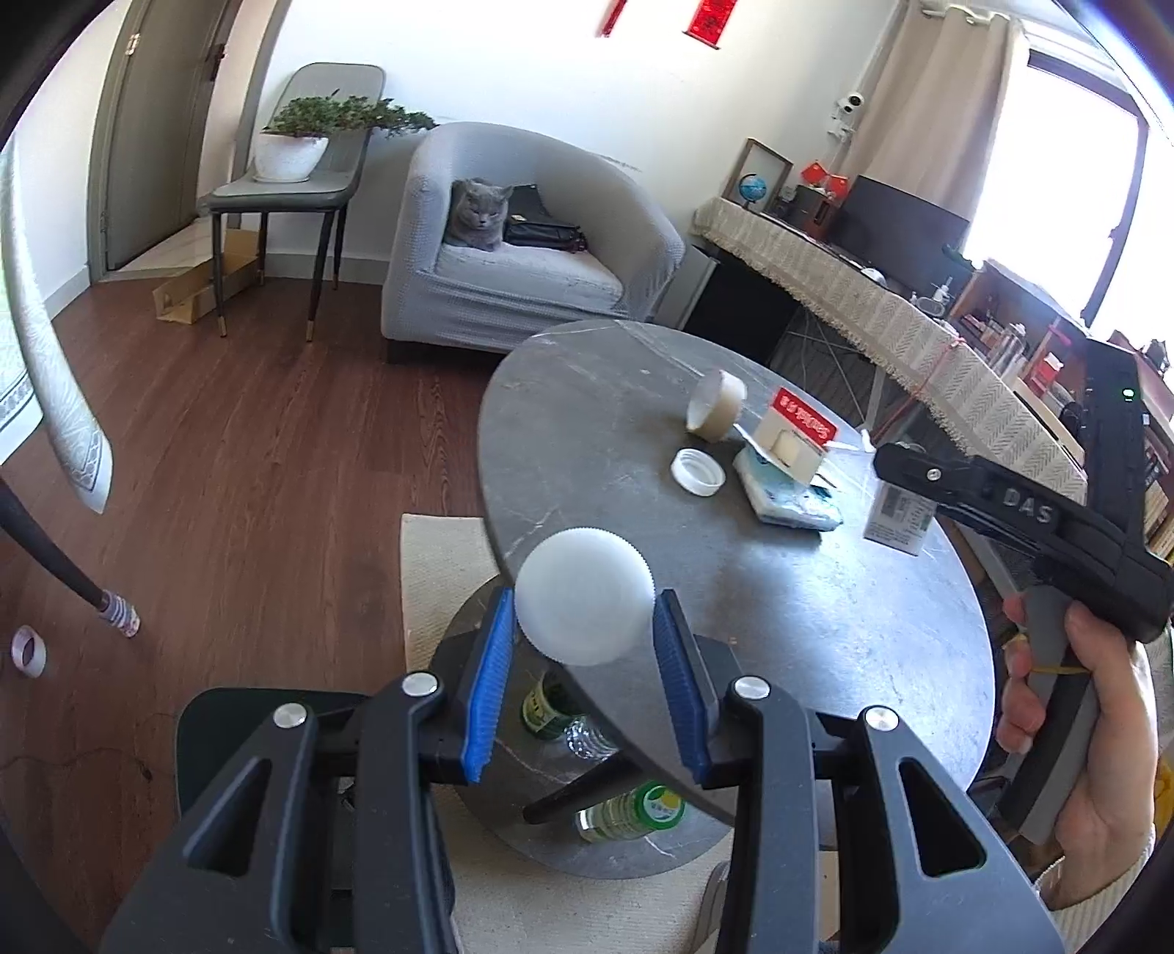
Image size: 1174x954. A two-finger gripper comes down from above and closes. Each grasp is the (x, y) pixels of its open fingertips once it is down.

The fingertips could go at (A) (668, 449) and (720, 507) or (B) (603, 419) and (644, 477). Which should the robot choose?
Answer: A

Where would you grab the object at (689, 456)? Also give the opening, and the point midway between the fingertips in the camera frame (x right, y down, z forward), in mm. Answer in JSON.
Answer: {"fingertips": [[659, 451], [731, 500]], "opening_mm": 53, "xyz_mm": [67, -6, 264]}

